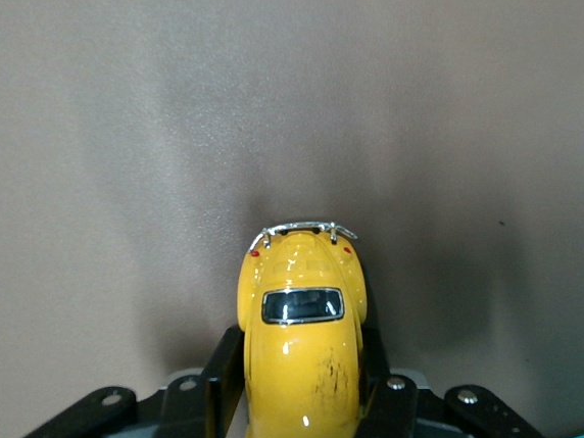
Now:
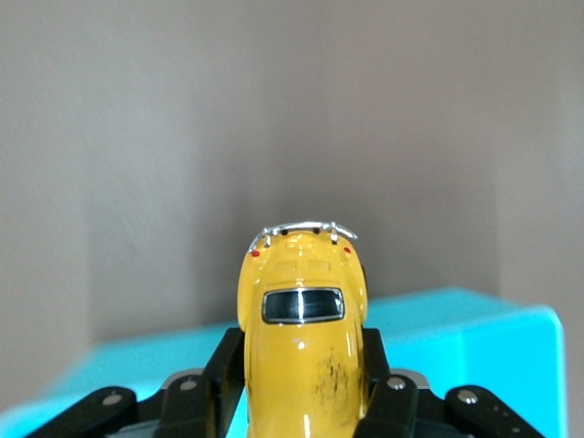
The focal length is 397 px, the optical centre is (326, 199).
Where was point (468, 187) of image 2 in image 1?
out of view
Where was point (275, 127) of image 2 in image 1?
[463, 115]
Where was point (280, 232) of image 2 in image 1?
moved
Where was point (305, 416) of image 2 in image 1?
moved
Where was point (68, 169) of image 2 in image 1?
[112, 265]
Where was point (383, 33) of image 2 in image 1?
out of view
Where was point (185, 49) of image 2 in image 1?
out of view
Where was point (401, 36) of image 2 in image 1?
out of view
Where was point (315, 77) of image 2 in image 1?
[527, 0]
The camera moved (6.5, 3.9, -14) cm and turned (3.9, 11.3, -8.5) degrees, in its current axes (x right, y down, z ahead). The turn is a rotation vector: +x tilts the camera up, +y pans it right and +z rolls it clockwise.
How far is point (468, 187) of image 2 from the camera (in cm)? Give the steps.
In image 1: out of view, so can't triangulate
Estimated depth ≈ 35.1 cm
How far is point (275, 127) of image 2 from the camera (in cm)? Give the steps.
In image 1: (463, 115)
Lens distortion: small
With the camera's turn undone = (463, 115) rotated by (-3.9, -11.3, 8.5) degrees = (387, 160)
Shift in x = 387 − 275 = 112 px
Pixels from centre = 387 − 326 = 61 px
Depth = (focal length × move right − pixels from centre × move ahead) / shift = (397 × 6.5 − 61 × (-14)) / 112 = (2580.5 − (-854)) / 112 = 3434.5 / 112 = 30.7 cm
